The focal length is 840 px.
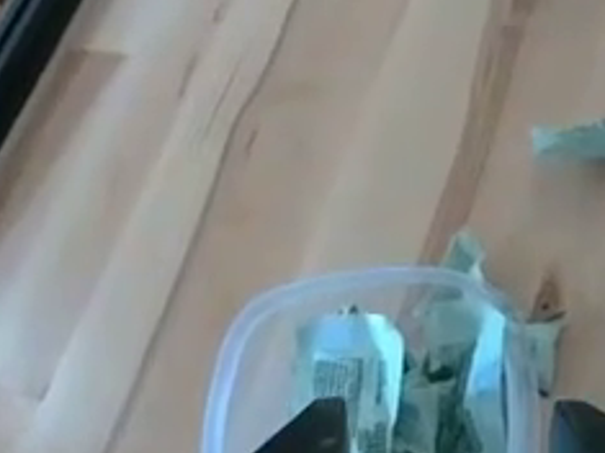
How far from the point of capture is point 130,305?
0.330 metres

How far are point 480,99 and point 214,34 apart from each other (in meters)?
0.135

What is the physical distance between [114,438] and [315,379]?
0.121m

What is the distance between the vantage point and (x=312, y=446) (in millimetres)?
89

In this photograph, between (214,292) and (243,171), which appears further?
(243,171)

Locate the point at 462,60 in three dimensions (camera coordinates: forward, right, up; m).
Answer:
(0.317, 0.061, 0.062)

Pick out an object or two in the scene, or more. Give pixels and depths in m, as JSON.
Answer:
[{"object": "bin", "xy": [374, 438], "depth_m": 0.203}]

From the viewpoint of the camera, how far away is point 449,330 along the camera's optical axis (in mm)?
210

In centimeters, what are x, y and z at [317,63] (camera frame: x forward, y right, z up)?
(34.9, 0.7, 6.6)

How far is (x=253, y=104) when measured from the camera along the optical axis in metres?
0.353

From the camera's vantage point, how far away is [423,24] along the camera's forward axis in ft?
1.094

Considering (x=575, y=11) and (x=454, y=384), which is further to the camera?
(x=575, y=11)

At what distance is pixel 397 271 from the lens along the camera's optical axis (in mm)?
250

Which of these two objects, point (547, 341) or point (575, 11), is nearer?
point (547, 341)

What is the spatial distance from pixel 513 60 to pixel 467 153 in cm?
4.1

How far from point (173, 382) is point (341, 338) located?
0.364 ft

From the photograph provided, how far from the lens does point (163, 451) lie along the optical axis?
0.954 ft

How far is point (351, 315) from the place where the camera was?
0.214 metres
